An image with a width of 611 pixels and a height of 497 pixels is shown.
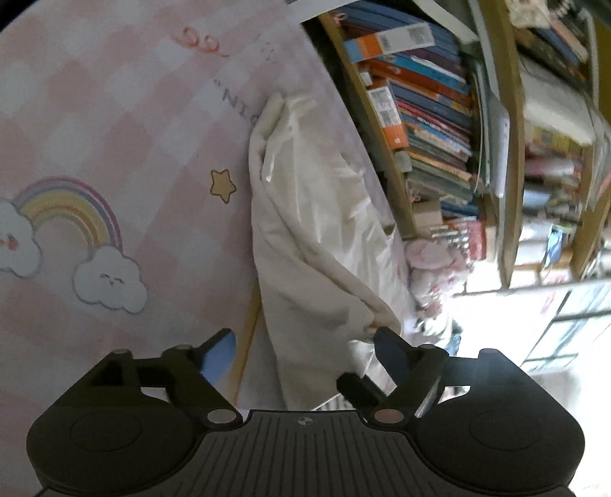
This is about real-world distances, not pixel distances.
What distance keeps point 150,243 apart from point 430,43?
1.479 feet

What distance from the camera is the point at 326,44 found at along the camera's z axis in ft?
1.319

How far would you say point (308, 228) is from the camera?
0.257 m

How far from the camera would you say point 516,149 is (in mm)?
429

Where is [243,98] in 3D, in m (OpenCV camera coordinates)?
(-0.054, -0.141, 0.213)

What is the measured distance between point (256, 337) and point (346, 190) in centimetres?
19.9

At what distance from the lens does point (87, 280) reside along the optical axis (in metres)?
0.103

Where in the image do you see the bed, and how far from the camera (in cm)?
[96, 115], 10.5 cm

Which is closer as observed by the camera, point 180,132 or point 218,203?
point 180,132

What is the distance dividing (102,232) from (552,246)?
0.902m

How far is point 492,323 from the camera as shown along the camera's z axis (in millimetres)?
1767

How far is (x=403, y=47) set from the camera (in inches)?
12.83

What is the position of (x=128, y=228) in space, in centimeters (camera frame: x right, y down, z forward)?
(-9.0, -1.8, 12.6)

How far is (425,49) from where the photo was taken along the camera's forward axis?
370 mm

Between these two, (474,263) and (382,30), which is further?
(474,263)

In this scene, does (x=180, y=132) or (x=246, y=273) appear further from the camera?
(x=246, y=273)

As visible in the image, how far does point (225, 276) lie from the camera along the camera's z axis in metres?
0.188

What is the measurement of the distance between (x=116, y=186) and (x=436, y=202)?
703mm
